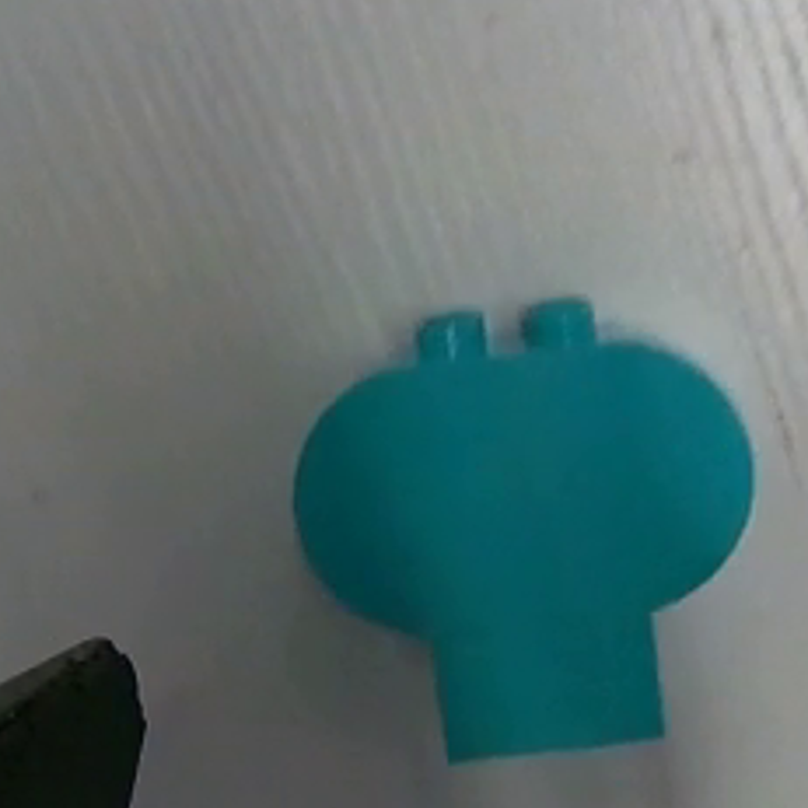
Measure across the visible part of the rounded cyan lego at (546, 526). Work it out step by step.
Physical span ≈ 5.5 cm
Opposite edges: (400, 632), (726, 397)
Span in the image = √((726 − 400)² + (632 − 397)²) = 402 px
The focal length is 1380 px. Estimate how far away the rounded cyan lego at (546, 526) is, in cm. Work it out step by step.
Depth = focal length × physical span / span in the image = 1380 × 5.5 / 402 = 18.9 cm
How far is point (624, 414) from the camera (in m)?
0.184
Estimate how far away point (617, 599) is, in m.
0.190
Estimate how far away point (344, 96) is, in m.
0.205
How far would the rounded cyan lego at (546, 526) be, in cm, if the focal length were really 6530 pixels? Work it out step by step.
Depth = focal length × physical span / span in the image = 6530 × 5.5 / 402 = 89.3 cm
